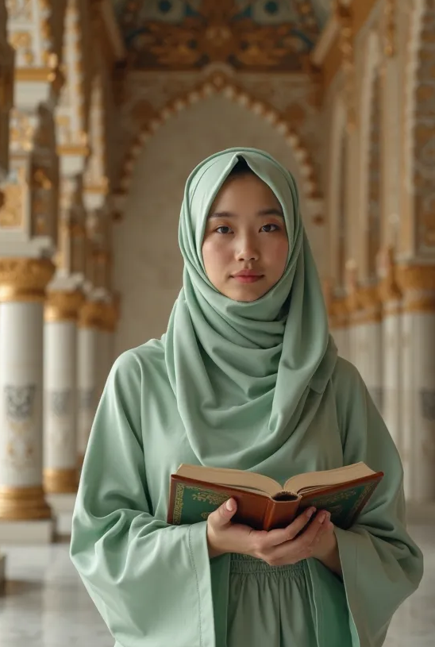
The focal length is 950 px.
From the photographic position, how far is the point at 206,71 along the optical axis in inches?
587

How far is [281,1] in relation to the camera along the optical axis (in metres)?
14.9

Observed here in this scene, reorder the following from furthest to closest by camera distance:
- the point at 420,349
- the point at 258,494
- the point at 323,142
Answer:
the point at 323,142
the point at 420,349
the point at 258,494

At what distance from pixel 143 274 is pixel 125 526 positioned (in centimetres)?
1347

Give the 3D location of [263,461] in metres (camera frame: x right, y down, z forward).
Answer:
(0.08, 0.23, 1.57)

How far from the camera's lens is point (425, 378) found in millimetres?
9527

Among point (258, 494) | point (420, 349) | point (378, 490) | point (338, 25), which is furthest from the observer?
point (338, 25)

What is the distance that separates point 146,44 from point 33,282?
7936mm

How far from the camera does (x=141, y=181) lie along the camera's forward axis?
49.4ft

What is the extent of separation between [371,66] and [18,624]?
8053mm

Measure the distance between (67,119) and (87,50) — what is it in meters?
1.44

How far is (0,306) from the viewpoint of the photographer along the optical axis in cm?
817

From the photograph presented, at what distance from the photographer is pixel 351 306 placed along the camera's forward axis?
12.1 meters

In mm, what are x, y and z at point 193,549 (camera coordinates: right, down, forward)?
(-39, 364, 1533)

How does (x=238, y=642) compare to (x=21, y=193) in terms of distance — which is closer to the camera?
(x=238, y=642)

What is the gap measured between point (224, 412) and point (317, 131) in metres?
13.9

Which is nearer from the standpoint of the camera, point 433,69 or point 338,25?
point 433,69

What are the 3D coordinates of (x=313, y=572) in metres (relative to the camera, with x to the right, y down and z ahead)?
(0.16, 0.42, 1.60)

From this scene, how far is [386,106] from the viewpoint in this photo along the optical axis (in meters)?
10.1

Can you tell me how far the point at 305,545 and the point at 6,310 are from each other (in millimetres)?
6901

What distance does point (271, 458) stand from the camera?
156 centimetres

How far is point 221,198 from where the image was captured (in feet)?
5.37

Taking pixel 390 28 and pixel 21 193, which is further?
pixel 390 28
